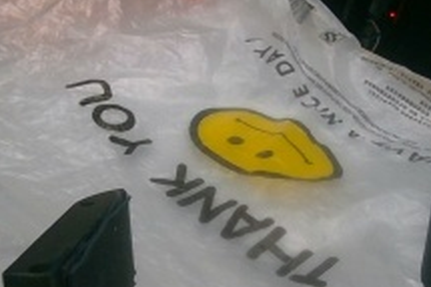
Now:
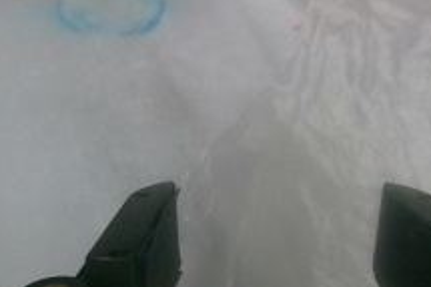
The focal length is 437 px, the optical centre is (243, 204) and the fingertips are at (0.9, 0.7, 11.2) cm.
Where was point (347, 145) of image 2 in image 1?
[31, 165]
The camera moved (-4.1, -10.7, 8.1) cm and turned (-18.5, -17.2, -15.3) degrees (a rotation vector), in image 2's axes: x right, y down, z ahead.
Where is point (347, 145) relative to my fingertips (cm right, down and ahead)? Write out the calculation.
In image 1: (31, 165)
Lens distortion: small
Without the rotation = (31, 165) rotated by (18.5, 17.2, 15.3) degrees = (199, -15)
Parallax in y = -15 - 145 = -160 px
Pixels from centre = -15 - 204 = -219 px
Depth = (focal length · move down - pixels from centre · move ahead) / parallax = (437 · (-10.7) - (-219) · 8.1) / (-160) = (-4675.9 - (-1773.9)) / (-160) = -2902 / (-160) = 18.1 cm
Right of the camera = (x - centre x) · depth / focal length = (347 - 243) · 18.1 / 437 = 4.3 cm
Down from the camera = (y - centre y) · depth / focal length = (145 - 204) · 18.1 / 437 = -2.4 cm
Offset = (right, down, depth) - fingertips = (4.3, -2.4, 18.1) - (0.9, 0.7, 11.2) = (3.4, -3.1, 6.9) cm
Is that point where the fingertips would close? no
